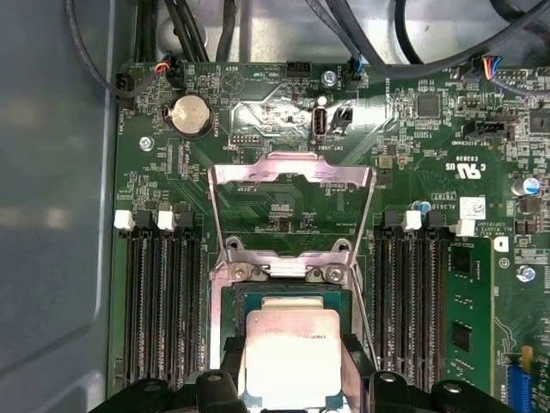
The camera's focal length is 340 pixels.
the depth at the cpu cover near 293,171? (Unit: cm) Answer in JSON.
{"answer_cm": 12.3}
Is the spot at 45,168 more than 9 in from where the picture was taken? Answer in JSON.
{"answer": false}
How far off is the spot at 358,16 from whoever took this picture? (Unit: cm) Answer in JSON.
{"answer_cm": 19.3}
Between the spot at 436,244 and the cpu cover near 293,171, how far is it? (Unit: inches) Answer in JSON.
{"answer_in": 3.6}
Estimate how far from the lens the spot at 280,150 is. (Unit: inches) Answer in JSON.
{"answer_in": 7.0}
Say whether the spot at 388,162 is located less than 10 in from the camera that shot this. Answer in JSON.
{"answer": true}
